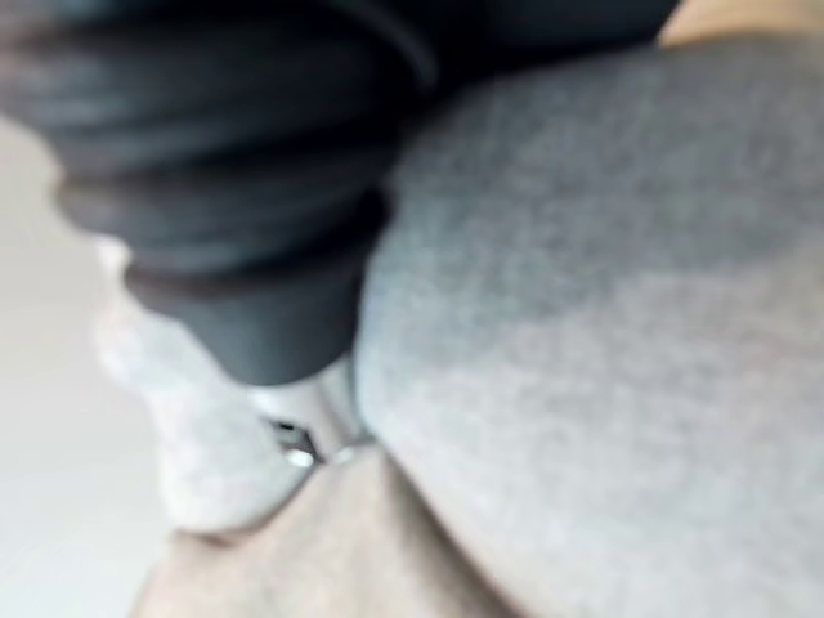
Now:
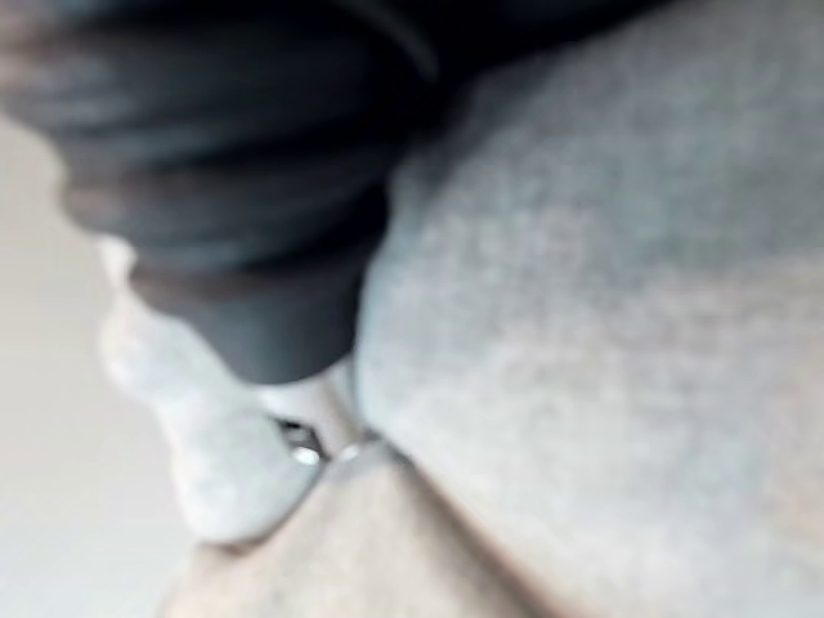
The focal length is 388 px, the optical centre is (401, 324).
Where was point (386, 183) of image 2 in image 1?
on the gripper
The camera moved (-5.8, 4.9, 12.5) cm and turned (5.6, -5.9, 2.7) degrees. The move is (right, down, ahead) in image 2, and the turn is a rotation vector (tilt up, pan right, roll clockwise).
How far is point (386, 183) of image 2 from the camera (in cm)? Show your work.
Match in image 1: it moves with the camera, so can't triangulate
Depth by eye ≈ 6.5 cm
